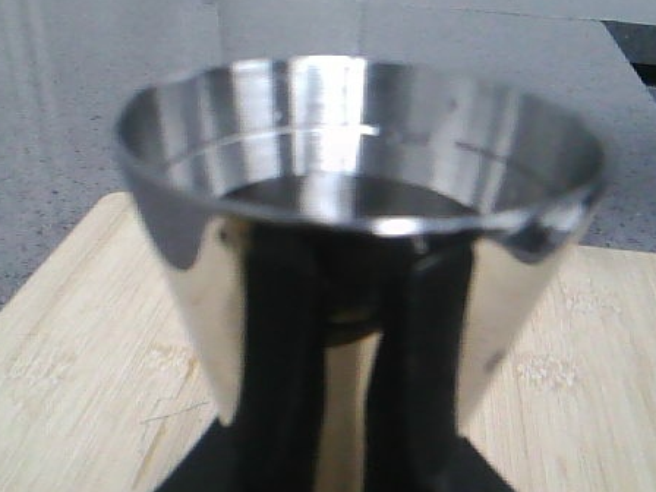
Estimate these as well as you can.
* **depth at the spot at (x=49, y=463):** 199 millimetres
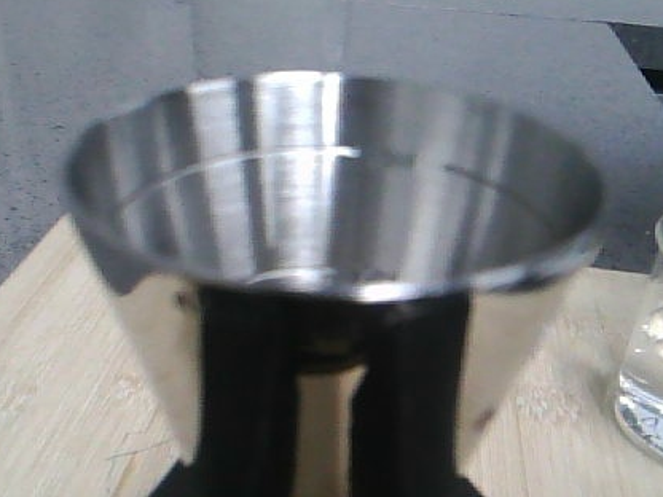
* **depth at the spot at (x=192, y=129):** 93 millimetres
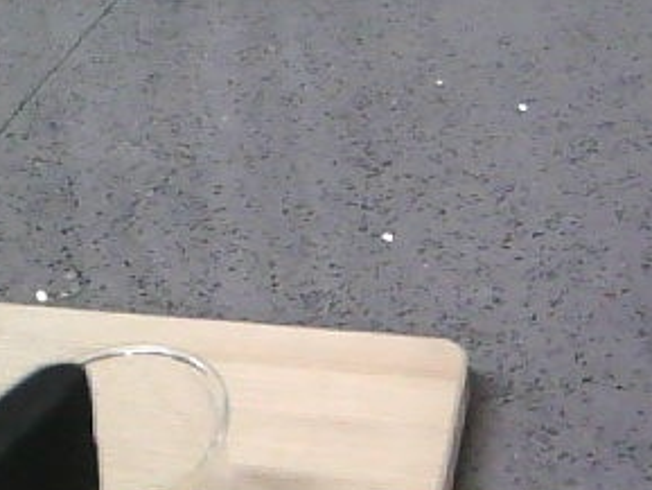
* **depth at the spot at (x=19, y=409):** 107 millimetres
